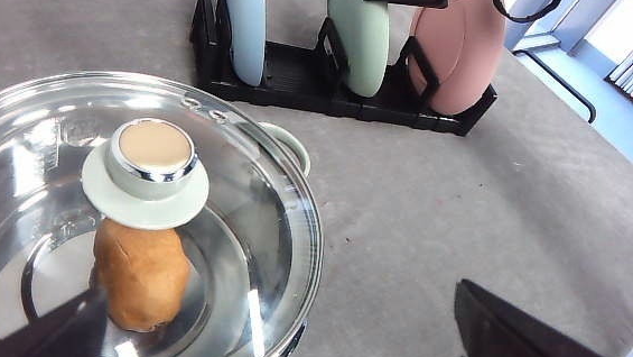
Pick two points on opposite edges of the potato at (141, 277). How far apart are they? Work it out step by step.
Actual span ≈ 6.1 cm
Edge pixels: (98, 271), (186, 285)
Span in pixels = √((186 − 98)² + (285 − 271)²) = 89 px
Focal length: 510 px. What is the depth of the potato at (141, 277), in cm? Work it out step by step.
Distance from the camera = focal length × actual span / span in pixels = 510 × 6.1 / 89 = 35.0 cm
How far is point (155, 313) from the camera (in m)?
0.336
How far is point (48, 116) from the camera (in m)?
0.361
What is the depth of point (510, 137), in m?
0.810
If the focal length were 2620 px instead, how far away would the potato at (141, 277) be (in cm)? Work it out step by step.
Distance from the camera = focal length × actual span / span in pixels = 2620 × 6.1 / 89 = 179.6 cm
